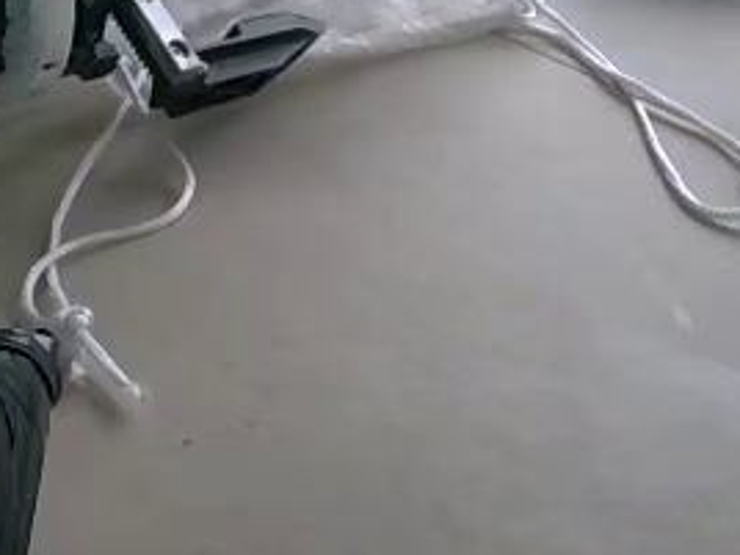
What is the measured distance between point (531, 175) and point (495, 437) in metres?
0.106

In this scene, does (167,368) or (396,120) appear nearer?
(167,368)

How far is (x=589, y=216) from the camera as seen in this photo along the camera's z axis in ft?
0.931

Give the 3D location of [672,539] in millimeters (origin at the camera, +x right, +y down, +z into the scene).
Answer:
(53, 46, 194)

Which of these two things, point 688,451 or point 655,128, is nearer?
point 688,451

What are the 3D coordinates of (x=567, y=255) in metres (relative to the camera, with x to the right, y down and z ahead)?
(0.048, -0.005, 0.270)

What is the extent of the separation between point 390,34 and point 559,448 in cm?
19.9

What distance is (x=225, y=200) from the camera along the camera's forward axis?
0.969ft

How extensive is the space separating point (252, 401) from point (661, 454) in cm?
8.2

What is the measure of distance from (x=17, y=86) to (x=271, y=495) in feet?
0.469

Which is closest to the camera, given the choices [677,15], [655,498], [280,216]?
[655,498]

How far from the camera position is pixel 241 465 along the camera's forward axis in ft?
0.696

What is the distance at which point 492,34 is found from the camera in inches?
15.34

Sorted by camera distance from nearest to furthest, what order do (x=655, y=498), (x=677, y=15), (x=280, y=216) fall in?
1. (x=655, y=498)
2. (x=280, y=216)
3. (x=677, y=15)

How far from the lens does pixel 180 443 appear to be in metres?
0.217

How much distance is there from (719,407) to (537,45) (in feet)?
0.618

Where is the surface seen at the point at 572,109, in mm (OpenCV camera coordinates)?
(61, -51, 336)

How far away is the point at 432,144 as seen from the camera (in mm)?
320

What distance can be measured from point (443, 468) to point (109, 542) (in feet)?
0.210

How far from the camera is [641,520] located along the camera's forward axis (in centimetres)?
19.8

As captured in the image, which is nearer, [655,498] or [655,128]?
[655,498]

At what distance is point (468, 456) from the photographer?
0.212 metres

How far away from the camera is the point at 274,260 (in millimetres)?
270
